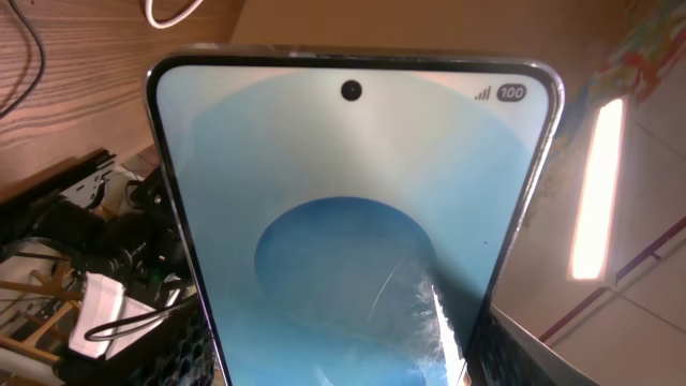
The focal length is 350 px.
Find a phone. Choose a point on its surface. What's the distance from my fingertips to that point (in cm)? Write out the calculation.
Where the fingertips would meet: at (340, 316), depth ≈ 9.5 cm
Phone: at (351, 162), depth ≈ 6.8 cm
Forward = object depth - fingertip depth = 6.8 - 9.5 = -2.7 cm
Right of the fingertips ≈ 0.2 cm
Down from the fingertips ≈ -4.0 cm
Distance = √(forward² + right² + down²) = √((-2.7)² + 0.2² + (-4.0)²) = 4.8 cm
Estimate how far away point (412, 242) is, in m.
0.077
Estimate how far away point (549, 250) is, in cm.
265.8
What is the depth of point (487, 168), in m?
0.067
